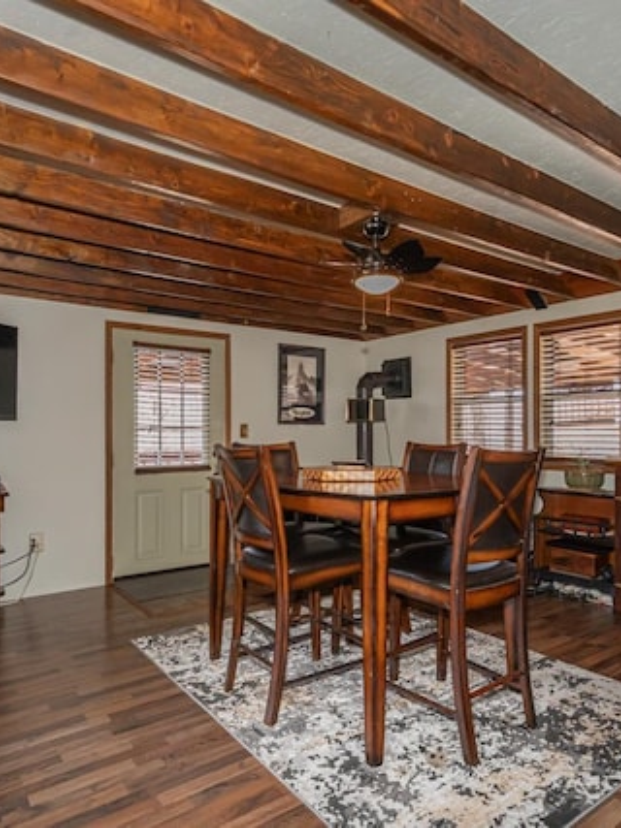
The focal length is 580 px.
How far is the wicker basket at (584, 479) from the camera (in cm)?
423.4
